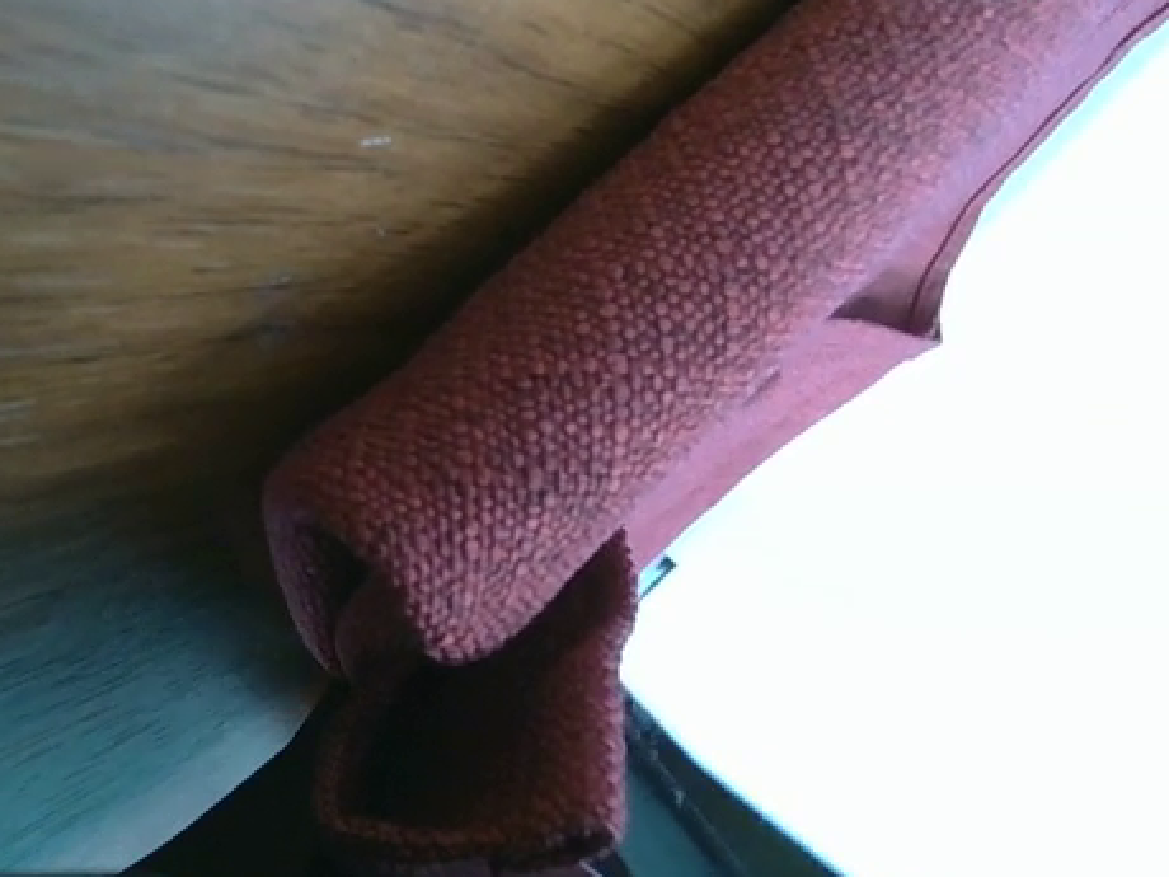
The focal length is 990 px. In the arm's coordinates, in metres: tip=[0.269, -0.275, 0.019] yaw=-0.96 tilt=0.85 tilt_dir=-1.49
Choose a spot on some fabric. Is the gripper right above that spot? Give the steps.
Fabric: pixel (761, 258)
Spot straight below the gripper: (360, 637)
Error right in the image: about 0.029 m
Error up in the image: about 0.089 m
Image right, in the arm's axes = (cos(yaw), sin(yaw)) = (cos(-0.96), sin(-0.96)) = (0.574, -0.819)
Image up, in the arm's axes = (-sin(yaw), cos(yaw)) = (0.819, 0.574)
Move = error right * image right + error up * image up = 0.029 * (0.574, -0.819) + 0.089 * (0.819, 0.574) = (0.090, 0.027) m
Goal = tip + move = (0.269, -0.275) + (0.090, 0.027) = (0.359, -0.248) m
Distance to move = sqrt(0.090^2 + 0.027^2) = 0.094 m
Lined up (within 0.02 m)? 0.094 >= 0.02, so no
